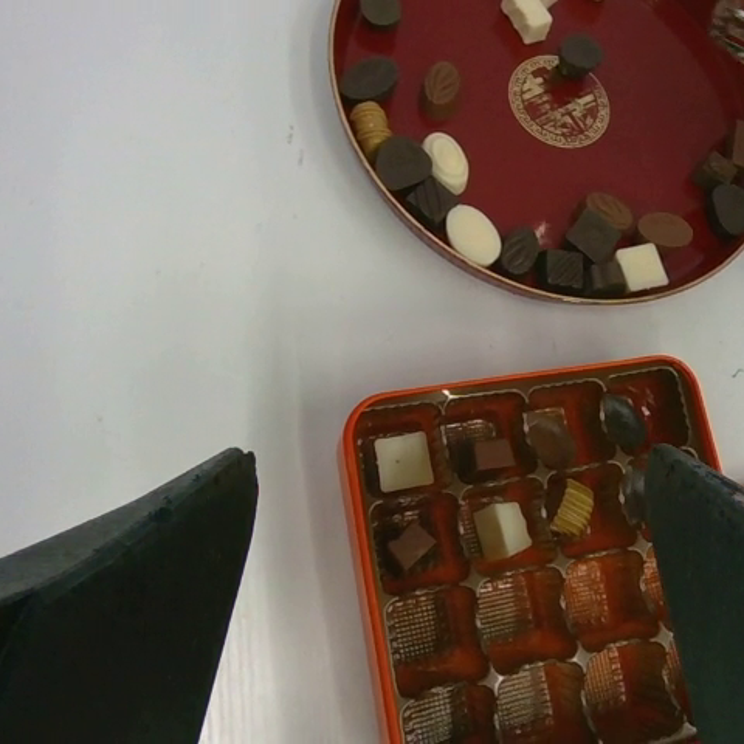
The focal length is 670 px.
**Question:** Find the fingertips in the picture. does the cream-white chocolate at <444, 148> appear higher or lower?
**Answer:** higher

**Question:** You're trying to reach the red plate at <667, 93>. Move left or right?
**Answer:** right

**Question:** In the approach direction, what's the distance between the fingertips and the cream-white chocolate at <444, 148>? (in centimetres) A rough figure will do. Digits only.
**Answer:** 27

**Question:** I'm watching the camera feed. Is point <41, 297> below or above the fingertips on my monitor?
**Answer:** above

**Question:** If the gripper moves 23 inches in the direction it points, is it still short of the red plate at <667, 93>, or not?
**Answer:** no

